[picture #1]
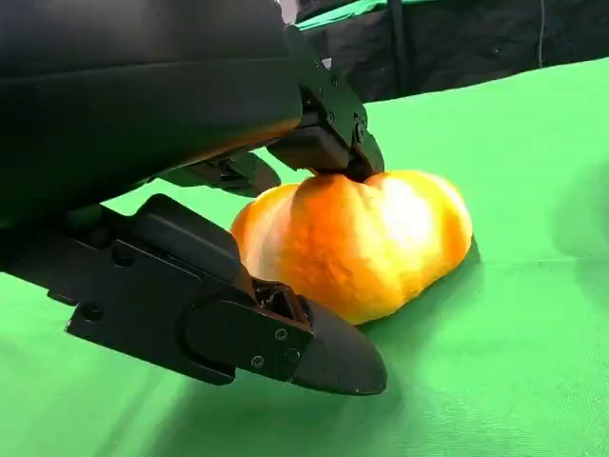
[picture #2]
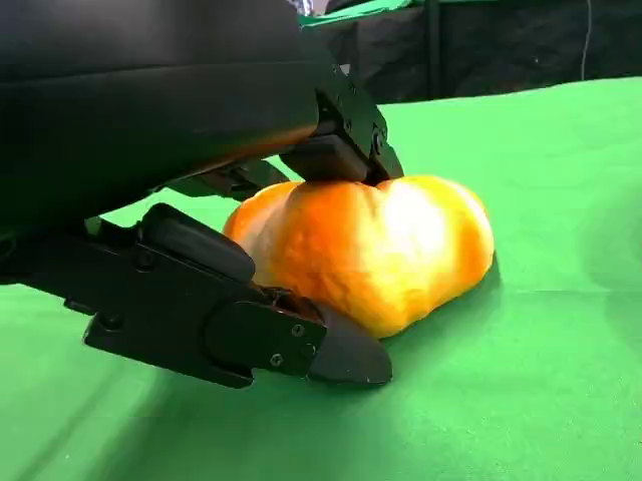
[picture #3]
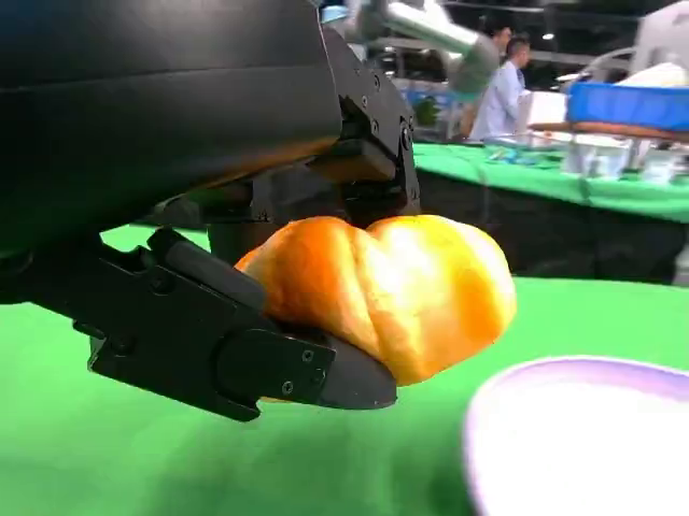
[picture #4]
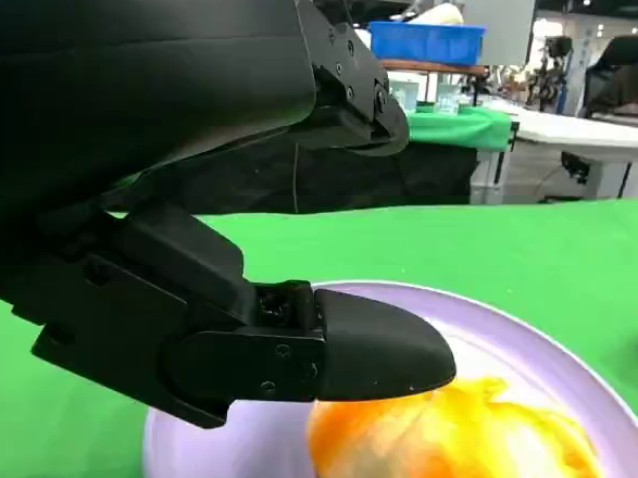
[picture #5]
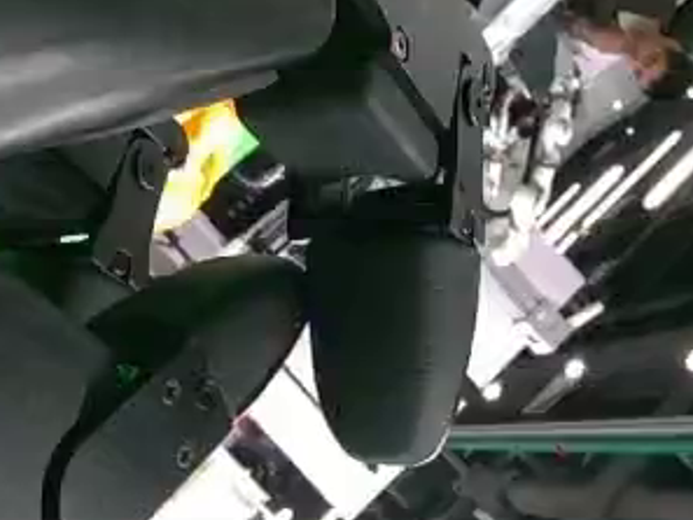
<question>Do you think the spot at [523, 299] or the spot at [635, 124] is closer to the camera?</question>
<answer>spot at [523, 299]</answer>
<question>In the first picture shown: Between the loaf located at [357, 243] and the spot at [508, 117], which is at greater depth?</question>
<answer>spot at [508, 117]</answer>
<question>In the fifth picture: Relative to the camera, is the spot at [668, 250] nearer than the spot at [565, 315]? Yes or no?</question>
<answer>No</answer>
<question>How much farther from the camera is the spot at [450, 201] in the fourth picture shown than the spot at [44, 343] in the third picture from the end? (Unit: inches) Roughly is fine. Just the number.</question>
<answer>25</answer>
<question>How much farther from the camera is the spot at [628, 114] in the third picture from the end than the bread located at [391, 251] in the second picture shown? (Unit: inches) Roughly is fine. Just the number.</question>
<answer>28</answer>
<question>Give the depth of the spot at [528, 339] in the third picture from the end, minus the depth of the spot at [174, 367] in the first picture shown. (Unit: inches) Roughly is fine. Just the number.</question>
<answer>10</answer>
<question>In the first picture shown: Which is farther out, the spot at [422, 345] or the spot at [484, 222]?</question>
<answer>spot at [484, 222]</answer>
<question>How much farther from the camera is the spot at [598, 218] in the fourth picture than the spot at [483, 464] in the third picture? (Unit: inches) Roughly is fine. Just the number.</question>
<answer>14</answer>
